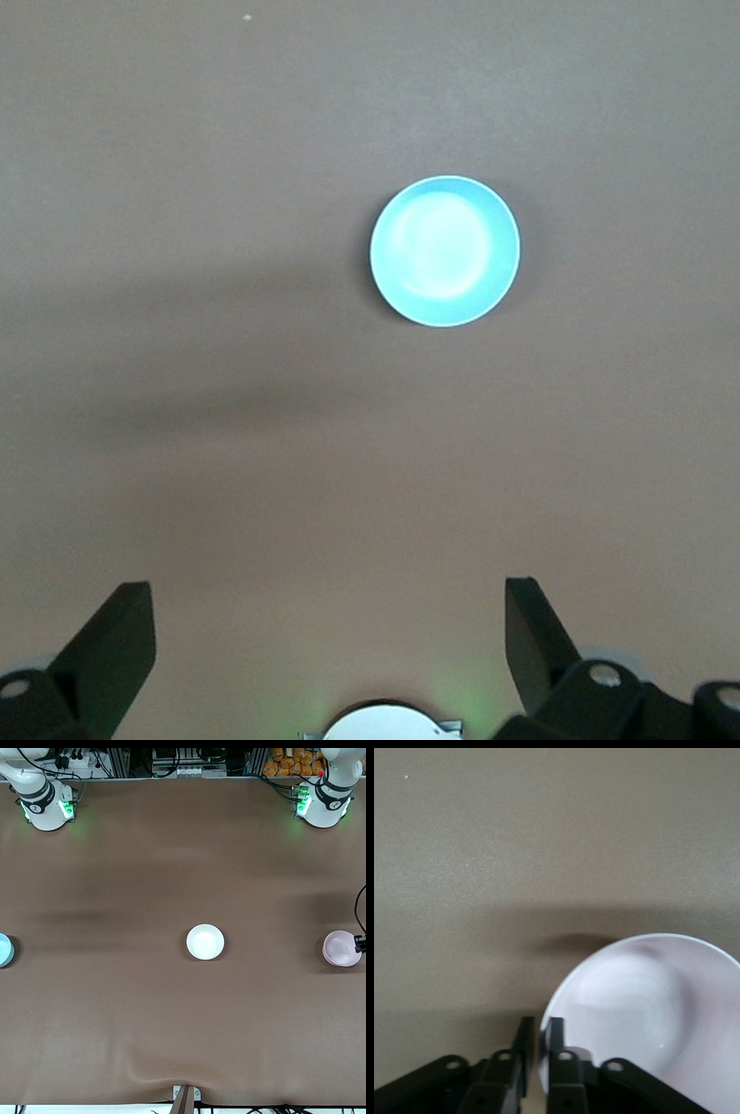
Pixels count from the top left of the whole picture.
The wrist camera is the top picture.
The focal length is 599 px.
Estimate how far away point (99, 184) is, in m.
0.492
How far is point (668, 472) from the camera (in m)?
0.585
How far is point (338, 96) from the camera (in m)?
0.475
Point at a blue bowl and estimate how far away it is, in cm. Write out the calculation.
Pixel: (446, 248)
Opposite edges: (368, 251), (520, 251)
Size in the image = 520 - 368 = 152 px
Physical size ~ 12.5 cm
Distance from the camera = focal length * physical size / size in the image = 599 * 12.5 / 152 = 49.3 cm
